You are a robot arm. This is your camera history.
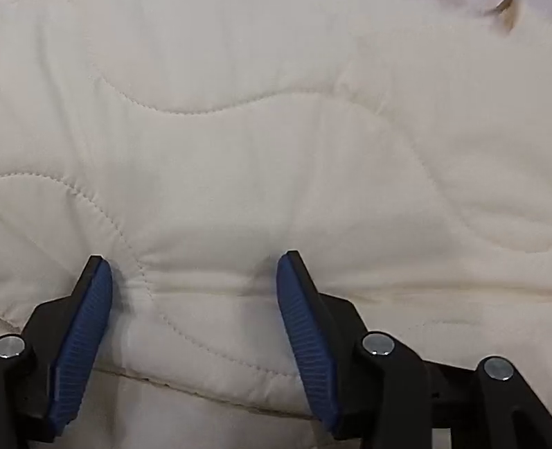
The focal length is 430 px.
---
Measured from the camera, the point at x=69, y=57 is 12.8 centimetres away.
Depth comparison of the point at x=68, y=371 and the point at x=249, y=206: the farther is the point at x=249, y=206.
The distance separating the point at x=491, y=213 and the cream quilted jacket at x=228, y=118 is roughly 9.7 centimetres.
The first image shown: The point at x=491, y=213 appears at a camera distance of 13.8 centimetres.
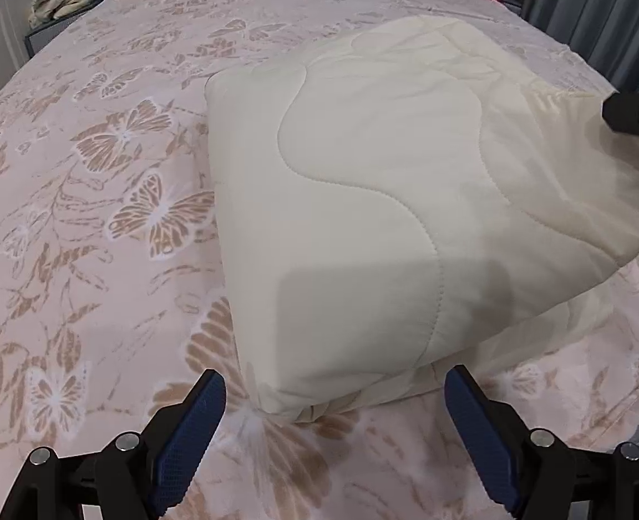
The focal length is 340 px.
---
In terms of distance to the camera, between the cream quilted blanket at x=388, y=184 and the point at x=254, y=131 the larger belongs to the point at x=254, y=131.
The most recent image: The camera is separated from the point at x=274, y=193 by 15.7 centimetres.
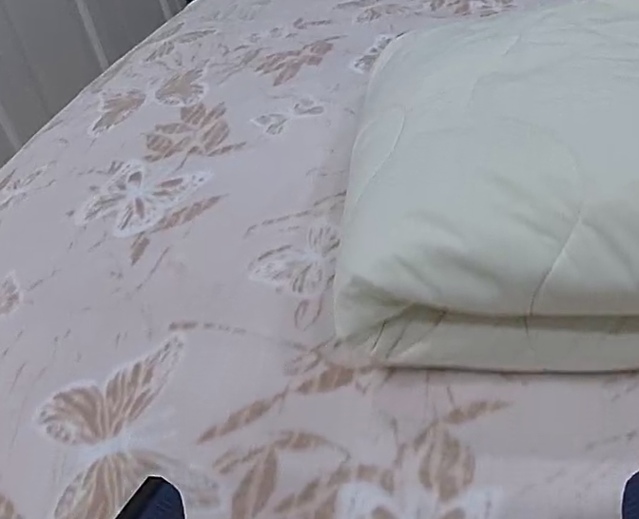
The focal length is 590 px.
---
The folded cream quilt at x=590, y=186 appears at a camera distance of 21.3 centimetres.
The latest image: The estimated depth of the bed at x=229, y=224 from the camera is 40.6 centimetres.
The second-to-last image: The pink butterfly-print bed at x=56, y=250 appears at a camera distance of 24.3 centimetres.
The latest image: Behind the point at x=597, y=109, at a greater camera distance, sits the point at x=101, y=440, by 4.3 centimetres.
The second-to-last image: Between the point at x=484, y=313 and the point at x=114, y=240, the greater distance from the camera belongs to the point at x=114, y=240.
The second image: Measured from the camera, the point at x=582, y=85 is 58.1 centimetres away.
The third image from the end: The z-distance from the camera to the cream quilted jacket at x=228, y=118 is 13.0 centimetres.
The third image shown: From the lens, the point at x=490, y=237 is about 22.3 centimetres away.
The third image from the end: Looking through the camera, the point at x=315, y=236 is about 12.4 centimetres away.
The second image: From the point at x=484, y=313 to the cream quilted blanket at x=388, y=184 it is 6.5 centimetres.
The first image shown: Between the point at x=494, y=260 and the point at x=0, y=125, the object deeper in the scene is the point at x=494, y=260.
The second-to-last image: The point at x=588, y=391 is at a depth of 19.1 centimetres.
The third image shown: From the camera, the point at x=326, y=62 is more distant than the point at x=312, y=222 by 20.5 centimetres.
